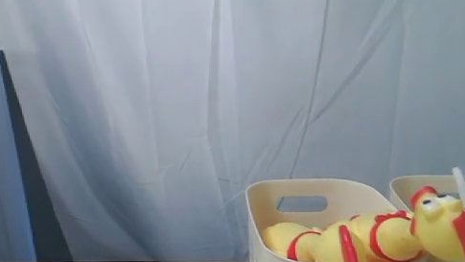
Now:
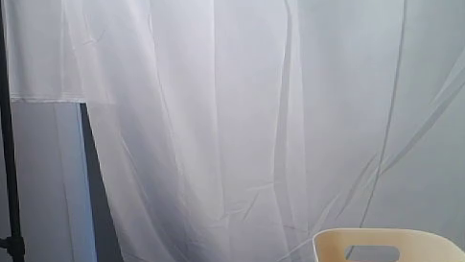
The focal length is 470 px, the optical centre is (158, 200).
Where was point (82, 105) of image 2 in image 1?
[0, 52]
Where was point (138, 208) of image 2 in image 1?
[69, 165]
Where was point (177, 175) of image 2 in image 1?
[109, 129]
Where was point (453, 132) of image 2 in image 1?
[378, 81]
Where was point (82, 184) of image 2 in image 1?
[8, 141]
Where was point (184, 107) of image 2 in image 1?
[113, 56]
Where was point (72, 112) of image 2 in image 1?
out of view
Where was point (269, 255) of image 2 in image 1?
[205, 208]
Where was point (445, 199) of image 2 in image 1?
[369, 146]
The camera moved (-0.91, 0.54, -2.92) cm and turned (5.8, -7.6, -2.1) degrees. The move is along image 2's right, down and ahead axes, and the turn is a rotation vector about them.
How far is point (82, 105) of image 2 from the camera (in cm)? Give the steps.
Match in image 1: (0, 52)
Lens distortion: small
With the camera's turn undone = (0, 52) rotated by (-5.8, 7.6, 2.1) degrees = (74, 103)
Parallax in x = 74 − 82 = -8 px, too small to triangulate
Depth ≈ 101.3 cm
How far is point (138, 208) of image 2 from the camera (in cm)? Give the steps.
Match in image 1: (69, 165)
Lens distortion: small
With the camera's turn undone = (69, 165) rotated by (-5.8, 7.6, 2.1) degrees = (133, 211)
Parallax in x = 133 − 138 = -5 px, too small to triangulate
Depth ≈ 103.5 cm
